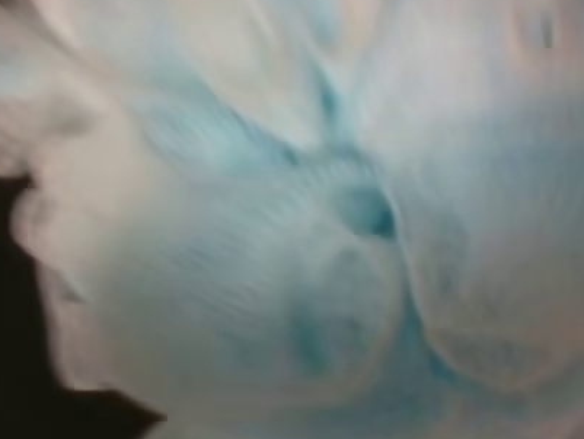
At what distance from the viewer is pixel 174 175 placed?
0.742 feet

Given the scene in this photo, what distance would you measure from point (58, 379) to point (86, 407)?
0.037 feet

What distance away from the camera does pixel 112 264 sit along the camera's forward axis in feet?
0.75

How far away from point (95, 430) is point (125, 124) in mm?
87

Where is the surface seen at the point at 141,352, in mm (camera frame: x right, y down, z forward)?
(-40, 36, 237)

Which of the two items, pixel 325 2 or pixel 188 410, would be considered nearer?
pixel 325 2

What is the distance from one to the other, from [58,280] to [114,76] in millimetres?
55

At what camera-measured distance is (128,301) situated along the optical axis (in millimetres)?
232

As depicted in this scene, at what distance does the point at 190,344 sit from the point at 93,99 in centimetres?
7.0

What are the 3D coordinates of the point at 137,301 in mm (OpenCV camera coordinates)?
(-41, 21, 232)

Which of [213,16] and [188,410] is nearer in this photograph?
[213,16]

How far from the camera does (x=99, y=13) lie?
0.690 feet

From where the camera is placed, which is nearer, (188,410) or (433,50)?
(433,50)

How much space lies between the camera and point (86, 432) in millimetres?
245

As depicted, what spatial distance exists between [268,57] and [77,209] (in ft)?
0.20

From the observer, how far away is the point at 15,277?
0.23 meters

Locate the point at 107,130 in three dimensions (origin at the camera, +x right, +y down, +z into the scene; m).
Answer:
(-0.047, -0.022, 0.221)

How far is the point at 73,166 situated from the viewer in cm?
22.2

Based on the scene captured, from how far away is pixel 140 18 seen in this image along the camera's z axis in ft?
0.70

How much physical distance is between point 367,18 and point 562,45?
1.89 inches

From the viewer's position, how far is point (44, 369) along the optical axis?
0.24m
